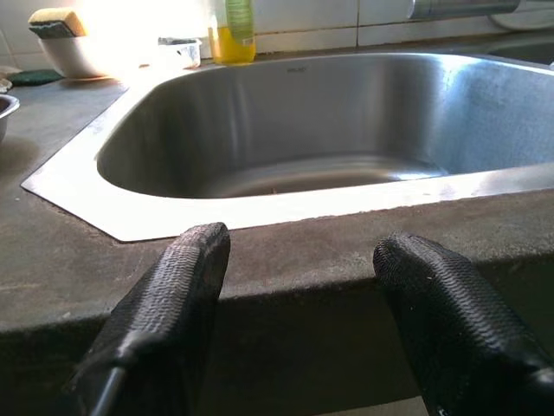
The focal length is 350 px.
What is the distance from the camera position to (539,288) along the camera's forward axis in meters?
0.131

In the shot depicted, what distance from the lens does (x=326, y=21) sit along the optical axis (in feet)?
1.956

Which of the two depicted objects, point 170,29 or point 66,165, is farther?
point 170,29

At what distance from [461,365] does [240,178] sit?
543 millimetres

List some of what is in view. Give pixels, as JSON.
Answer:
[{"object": "sink", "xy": [286, 121]}]

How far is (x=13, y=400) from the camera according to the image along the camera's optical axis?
0.122 m

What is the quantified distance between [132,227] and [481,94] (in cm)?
48.3

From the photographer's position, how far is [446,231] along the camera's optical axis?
133 mm

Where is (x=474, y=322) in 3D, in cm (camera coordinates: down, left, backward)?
(2.0, -3.3, -6.1)

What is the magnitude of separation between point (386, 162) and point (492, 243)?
1.631 ft

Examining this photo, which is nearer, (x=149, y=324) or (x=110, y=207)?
(x=149, y=324)

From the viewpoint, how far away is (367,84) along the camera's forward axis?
575 millimetres

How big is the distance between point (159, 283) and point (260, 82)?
53.7 cm

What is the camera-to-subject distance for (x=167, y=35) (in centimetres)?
57.4

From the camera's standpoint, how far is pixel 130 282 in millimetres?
117

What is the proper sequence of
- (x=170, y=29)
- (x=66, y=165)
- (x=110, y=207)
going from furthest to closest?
(x=170, y=29), (x=66, y=165), (x=110, y=207)

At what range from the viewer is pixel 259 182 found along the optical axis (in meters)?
0.599

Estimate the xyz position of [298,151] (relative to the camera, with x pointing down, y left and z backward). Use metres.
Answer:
(-0.097, -0.025, -0.620)
